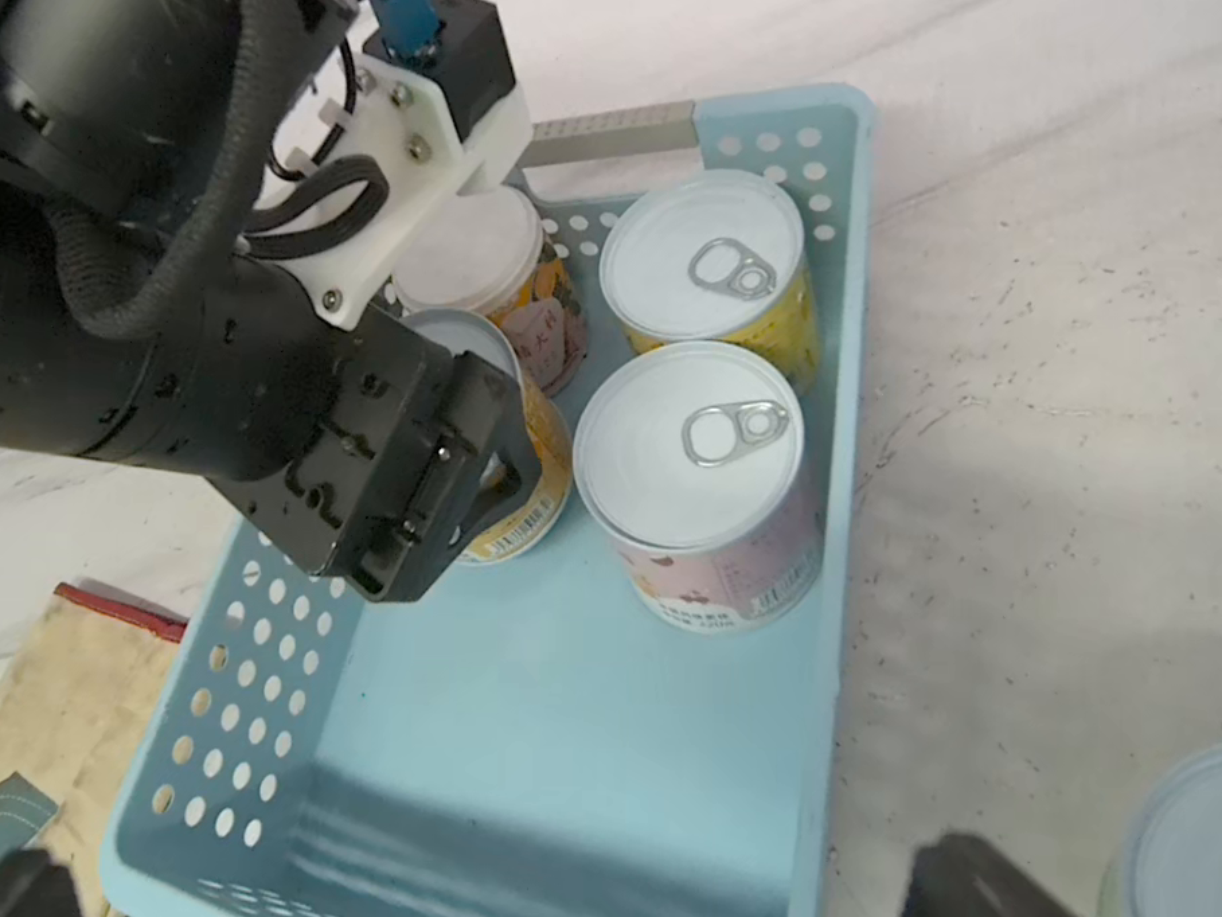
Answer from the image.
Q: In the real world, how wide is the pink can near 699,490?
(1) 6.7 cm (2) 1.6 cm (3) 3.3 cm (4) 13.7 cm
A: 1
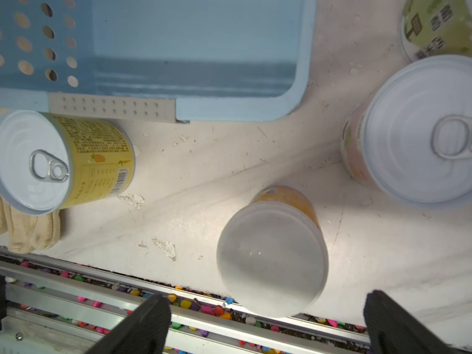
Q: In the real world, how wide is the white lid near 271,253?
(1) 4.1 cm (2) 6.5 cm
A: 2
